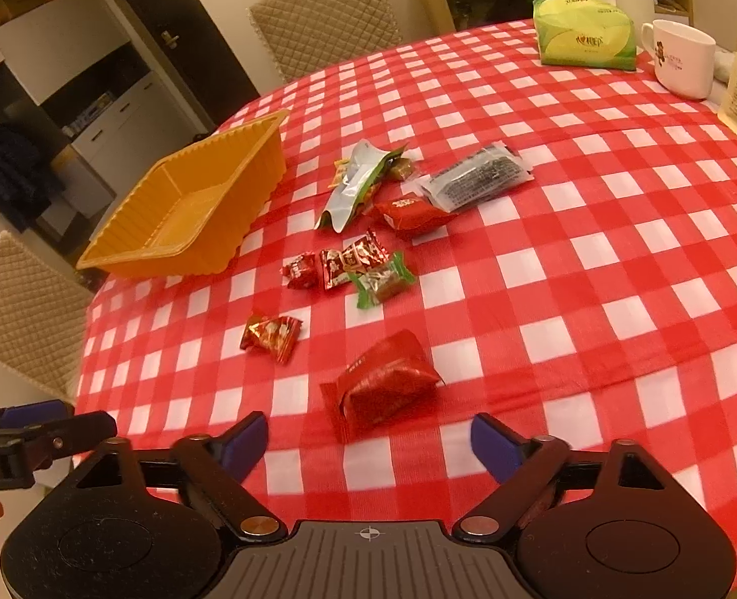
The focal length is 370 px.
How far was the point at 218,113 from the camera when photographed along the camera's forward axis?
286.4 centimetres

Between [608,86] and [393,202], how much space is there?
317 mm

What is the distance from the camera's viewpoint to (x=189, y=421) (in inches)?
10.00

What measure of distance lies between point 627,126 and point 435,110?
0.21m

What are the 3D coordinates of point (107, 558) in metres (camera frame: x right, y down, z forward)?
(-0.041, 0.039, 0.037)

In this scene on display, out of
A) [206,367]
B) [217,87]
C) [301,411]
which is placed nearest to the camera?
[301,411]

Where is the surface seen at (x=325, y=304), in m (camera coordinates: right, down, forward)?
(-0.031, 0.003, 0.272)

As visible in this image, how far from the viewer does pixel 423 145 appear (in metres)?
0.34

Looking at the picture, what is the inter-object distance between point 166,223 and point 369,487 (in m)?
0.46

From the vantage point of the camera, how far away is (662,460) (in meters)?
0.13

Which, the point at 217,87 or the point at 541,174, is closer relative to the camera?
the point at 541,174

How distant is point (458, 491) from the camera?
0.17 meters

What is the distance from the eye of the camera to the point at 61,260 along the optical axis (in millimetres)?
1736

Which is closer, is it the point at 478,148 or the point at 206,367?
the point at 206,367

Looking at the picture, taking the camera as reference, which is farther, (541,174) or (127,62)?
(127,62)

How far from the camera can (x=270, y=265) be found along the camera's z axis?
12.42 inches

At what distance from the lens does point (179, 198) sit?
501mm

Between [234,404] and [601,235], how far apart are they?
0.932ft

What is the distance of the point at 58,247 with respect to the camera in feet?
5.70

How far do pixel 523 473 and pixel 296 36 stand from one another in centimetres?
130.2

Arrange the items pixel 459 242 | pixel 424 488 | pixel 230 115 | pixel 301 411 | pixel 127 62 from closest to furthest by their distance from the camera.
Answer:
1. pixel 424 488
2. pixel 301 411
3. pixel 459 242
4. pixel 127 62
5. pixel 230 115

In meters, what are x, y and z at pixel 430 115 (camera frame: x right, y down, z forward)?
(0.069, -0.206, 0.379)

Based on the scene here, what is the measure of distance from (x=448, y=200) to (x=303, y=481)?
212mm
